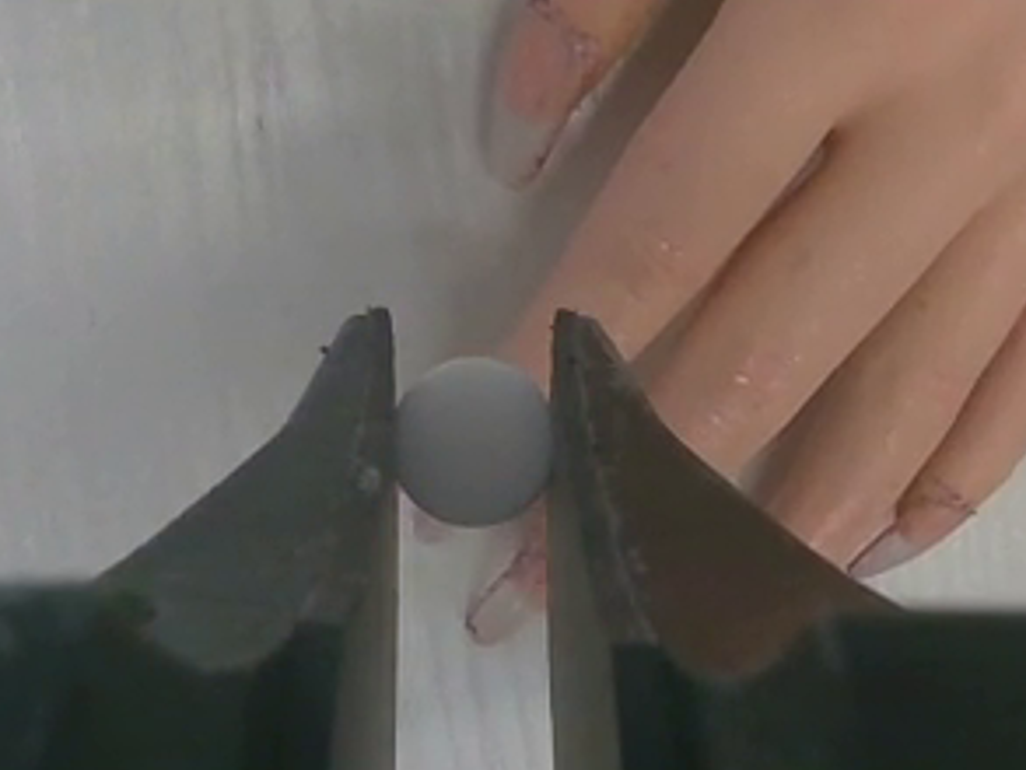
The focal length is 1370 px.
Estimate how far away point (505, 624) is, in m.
0.196
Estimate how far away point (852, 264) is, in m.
0.162
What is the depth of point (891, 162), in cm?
15.8
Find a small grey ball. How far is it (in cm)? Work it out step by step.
Pixel: (470, 418)
Edge pixels: (474, 358), (474, 526)
Size in the image = 526 - 358 = 168 px
Actual size ≈ 1.6 cm
Depth = focal length × actual size / size in the image = 1370 × 1.6 / 168 = 13.0 cm
